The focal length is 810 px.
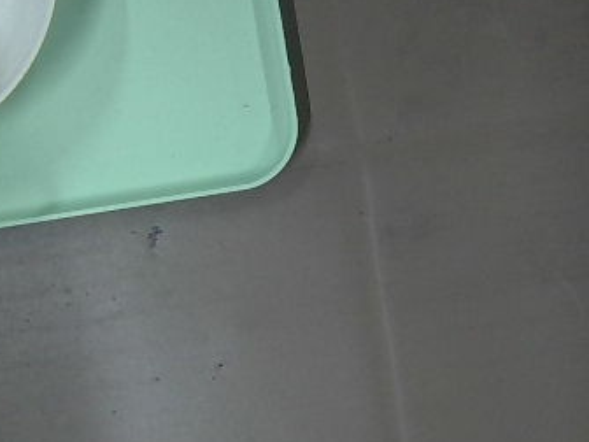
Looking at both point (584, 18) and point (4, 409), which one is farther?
point (4, 409)

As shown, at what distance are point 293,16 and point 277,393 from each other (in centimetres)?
21.0

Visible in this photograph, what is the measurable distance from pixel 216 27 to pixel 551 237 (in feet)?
0.714

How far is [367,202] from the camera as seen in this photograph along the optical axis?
1.479 feet

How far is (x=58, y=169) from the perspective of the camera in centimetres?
45.5

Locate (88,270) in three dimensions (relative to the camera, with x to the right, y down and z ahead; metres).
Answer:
(-0.115, 0.028, 0.462)

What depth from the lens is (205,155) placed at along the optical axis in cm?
45.1

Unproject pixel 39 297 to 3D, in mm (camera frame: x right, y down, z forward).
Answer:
(-143, 43, 464)

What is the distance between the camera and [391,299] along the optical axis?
45.6cm

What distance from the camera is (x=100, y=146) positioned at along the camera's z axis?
0.453 metres

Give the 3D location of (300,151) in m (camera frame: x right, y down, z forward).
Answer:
(0.004, -0.038, 0.449)

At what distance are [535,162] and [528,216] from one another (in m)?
0.030

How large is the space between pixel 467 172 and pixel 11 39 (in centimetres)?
25.7

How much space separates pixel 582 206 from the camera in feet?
1.462

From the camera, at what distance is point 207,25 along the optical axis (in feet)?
1.454

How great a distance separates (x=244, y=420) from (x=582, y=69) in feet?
0.894

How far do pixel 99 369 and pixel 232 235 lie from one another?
0.108 m

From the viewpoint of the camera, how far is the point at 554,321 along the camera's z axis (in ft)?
1.489

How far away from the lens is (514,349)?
45.7cm
